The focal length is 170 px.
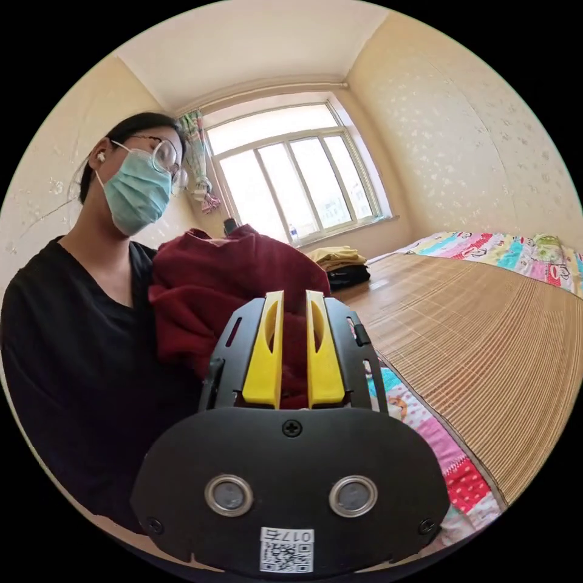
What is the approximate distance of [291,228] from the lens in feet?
6.449

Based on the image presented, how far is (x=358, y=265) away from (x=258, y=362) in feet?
3.545

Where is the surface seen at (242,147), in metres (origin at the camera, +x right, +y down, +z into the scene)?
(-0.637, -1.904, 1.629)

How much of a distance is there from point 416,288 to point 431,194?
5.449ft

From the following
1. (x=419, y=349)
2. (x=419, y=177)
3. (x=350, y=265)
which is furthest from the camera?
(x=419, y=177)

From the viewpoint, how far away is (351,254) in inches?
39.55

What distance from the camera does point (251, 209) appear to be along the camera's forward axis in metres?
1.858

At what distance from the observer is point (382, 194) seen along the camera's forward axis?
1809 mm

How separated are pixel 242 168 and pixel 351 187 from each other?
144.6 cm

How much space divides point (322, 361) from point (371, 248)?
2.179 metres

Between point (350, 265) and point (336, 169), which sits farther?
point (336, 169)

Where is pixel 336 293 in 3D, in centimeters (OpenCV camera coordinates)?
(27.1, -2.6, 104.6)

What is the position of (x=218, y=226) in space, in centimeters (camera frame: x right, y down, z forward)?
(-85.6, -82.2, 176.6)

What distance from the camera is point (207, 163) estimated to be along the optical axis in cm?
153.5

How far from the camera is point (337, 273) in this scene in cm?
101.9

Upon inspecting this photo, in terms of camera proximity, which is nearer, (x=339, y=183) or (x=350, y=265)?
(x=350, y=265)

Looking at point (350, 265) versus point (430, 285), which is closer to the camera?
point (430, 285)

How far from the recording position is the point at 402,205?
1.794m

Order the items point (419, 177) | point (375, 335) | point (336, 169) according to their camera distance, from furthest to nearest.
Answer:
point (336, 169) → point (419, 177) → point (375, 335)

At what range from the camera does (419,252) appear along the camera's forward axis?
1.187m

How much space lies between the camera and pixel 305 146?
5.657ft

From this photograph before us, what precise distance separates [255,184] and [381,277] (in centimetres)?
178.0
